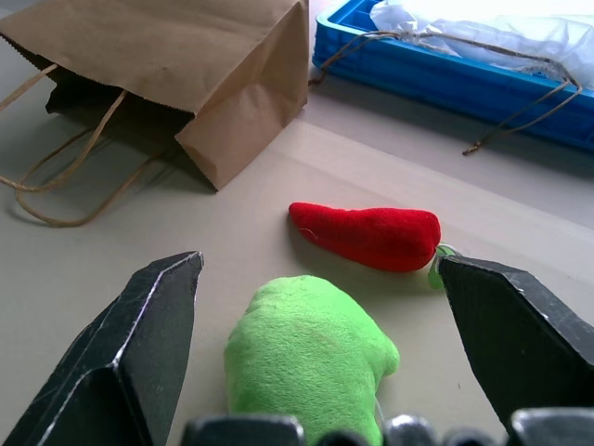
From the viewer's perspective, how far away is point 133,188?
0.921ft

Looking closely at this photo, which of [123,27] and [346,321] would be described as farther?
[123,27]

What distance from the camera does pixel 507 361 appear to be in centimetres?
7.4

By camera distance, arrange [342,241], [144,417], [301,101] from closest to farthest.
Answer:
1. [144,417]
2. [342,241]
3. [301,101]

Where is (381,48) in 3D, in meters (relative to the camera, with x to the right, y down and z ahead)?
(0.089, -0.174, 0.363)

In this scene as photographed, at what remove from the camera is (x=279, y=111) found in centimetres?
32.7

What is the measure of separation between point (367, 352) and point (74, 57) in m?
0.29

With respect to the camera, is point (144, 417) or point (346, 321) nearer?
point (144, 417)

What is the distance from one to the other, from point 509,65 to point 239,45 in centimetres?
25.7

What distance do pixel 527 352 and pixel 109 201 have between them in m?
0.28

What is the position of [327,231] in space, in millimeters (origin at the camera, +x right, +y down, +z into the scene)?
(22, 6, 238)

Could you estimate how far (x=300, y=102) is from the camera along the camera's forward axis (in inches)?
13.58

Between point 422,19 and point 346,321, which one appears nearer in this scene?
point 346,321

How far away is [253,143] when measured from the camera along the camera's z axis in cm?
30.5

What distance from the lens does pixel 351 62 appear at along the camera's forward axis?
1.259ft

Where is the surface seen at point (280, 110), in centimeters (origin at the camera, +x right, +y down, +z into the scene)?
(-1.1, -10.1, 32.7)

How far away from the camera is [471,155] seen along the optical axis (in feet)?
1.07

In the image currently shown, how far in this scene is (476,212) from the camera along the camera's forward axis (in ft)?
0.91

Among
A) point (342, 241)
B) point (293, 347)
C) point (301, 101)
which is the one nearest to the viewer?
point (293, 347)

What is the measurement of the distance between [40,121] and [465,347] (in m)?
0.38

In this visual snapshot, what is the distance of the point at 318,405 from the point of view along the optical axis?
0.13 meters

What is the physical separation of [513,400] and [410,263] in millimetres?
151

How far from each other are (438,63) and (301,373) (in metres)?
0.33
